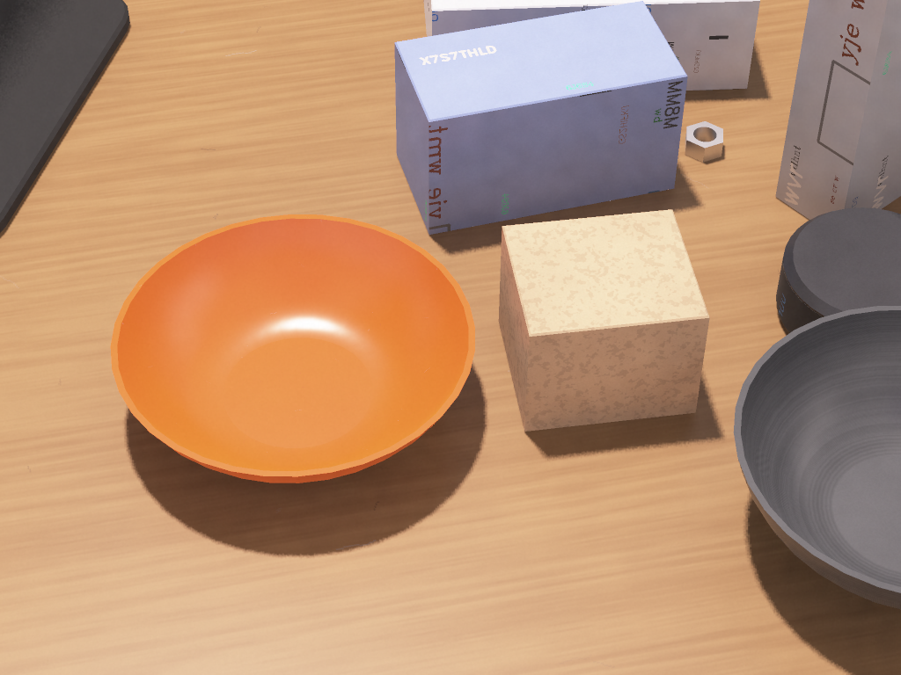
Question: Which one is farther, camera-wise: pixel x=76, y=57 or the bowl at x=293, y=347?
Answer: Pixel x=76, y=57 is the farther one.

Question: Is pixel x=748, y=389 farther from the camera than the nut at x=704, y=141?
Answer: No.

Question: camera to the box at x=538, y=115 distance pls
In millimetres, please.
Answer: 930 mm, roughly.

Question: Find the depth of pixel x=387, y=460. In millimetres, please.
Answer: The depth is 864 mm.

